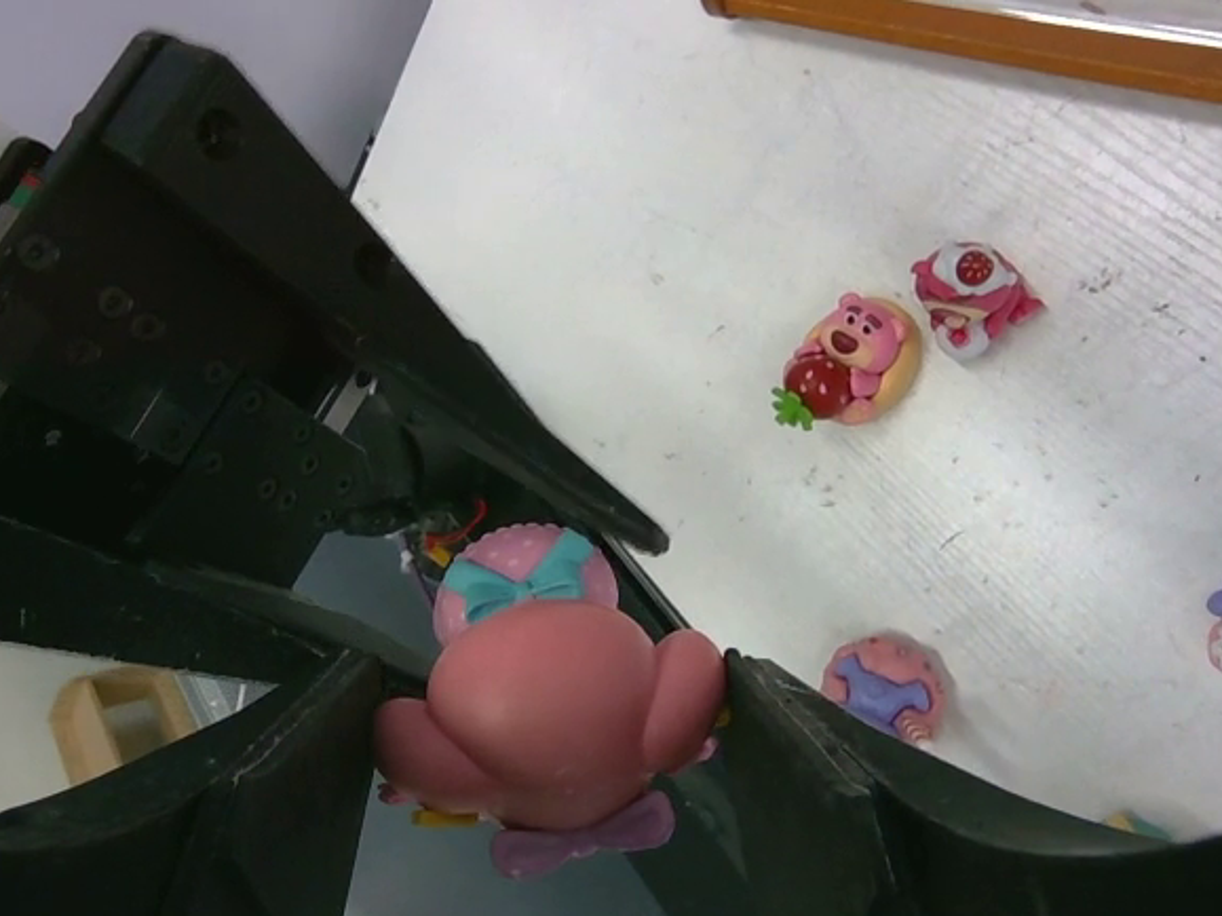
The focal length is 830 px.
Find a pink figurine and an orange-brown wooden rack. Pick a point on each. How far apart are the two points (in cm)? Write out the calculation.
Pink figurine: pixel (551, 716), depth ≈ 12.4 cm
Orange-brown wooden rack: pixel (1130, 62), depth ≈ 31.0 cm
Difference in the image plane ≈ 29.4 cm
Depth difference = 31.0 - 12.4 = 18.6 cm
Distance = sqrt(difference in the image plane^2 + depth difference^2) = sqrt(29.4^2 + 18.6^2) = 34.8 cm
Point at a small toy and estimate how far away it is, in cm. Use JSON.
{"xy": [974, 294], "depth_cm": 32.7}
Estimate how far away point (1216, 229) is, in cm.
31.5
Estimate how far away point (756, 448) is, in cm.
45.5
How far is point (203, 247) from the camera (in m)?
0.140
